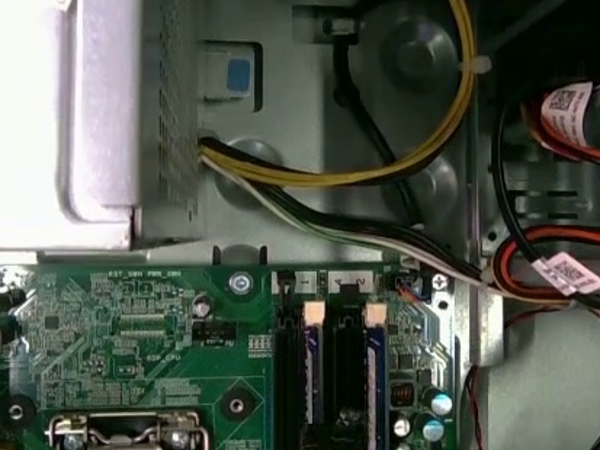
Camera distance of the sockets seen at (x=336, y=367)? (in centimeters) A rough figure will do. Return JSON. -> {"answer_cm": 20}
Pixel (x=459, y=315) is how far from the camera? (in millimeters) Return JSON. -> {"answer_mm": 223}
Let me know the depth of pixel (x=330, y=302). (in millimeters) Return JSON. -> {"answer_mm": 206}
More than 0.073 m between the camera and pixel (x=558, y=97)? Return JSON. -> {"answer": true}
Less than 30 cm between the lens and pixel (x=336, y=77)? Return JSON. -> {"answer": true}
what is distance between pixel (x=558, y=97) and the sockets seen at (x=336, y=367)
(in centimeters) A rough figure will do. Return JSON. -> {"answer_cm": 11}
